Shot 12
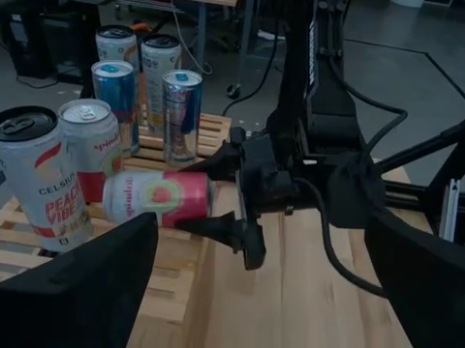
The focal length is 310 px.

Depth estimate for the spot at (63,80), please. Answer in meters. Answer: Approximately 2.84 m
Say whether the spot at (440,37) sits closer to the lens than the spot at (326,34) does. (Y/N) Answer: N
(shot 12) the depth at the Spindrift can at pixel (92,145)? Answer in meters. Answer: Approximately 0.36 m
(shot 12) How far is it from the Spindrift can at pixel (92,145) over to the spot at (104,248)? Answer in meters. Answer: Approximately 0.31 m
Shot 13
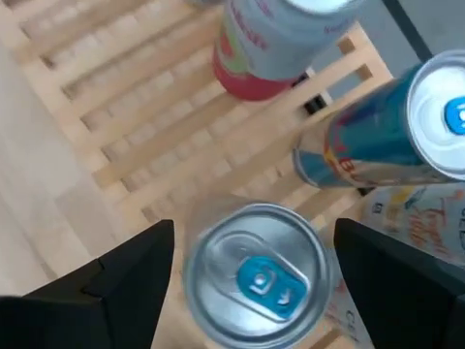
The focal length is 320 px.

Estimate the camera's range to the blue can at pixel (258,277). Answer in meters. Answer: Approximately 0.10 m
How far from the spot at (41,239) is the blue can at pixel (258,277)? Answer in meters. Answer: Approximately 0.36 m
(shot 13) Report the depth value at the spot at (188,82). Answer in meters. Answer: Approximately 0.24 m
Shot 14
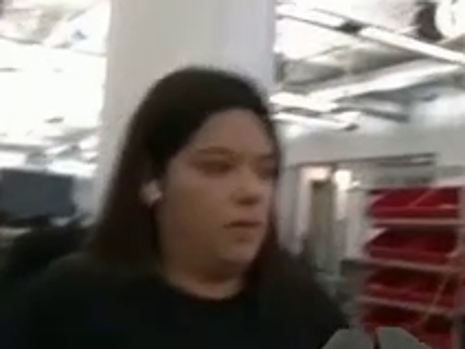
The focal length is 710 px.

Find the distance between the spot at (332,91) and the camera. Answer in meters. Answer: Approximately 5.25 m
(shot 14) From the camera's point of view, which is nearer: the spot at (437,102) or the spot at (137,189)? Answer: The spot at (137,189)
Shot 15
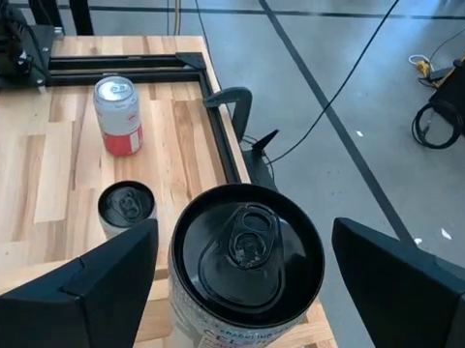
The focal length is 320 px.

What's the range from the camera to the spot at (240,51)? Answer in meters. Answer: Approximately 2.30 m
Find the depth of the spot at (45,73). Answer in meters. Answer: Approximately 0.57 m
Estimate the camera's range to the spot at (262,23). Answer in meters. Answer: Approximately 2.62 m
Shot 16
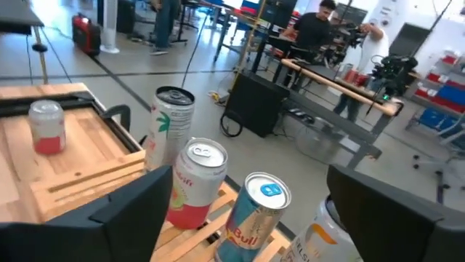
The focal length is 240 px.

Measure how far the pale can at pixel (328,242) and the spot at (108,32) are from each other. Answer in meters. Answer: Approximately 3.97 m
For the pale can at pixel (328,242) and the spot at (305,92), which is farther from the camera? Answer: The spot at (305,92)
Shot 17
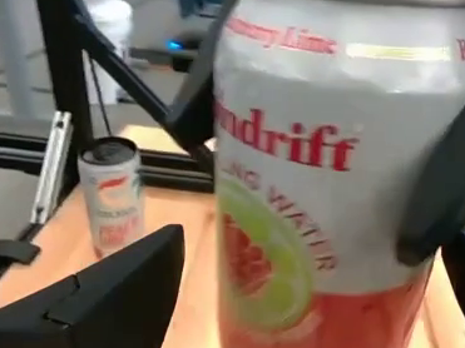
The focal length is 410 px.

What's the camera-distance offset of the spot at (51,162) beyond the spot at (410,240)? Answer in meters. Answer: Approximately 0.49 m
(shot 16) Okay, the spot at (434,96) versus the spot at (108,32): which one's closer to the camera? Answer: The spot at (108,32)
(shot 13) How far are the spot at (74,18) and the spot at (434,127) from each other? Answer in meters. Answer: Approximately 0.25 m
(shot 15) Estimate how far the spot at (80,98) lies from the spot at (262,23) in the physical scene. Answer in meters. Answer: Approximately 2.37 m
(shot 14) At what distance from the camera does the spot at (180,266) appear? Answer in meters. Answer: Approximately 0.80 m
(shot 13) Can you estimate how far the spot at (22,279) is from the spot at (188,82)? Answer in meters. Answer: Approximately 0.31 m
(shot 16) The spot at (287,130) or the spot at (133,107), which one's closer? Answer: The spot at (133,107)
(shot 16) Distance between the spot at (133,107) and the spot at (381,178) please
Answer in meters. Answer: Approximately 2.96 m
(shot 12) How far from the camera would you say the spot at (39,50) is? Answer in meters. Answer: Approximately 2.66 m
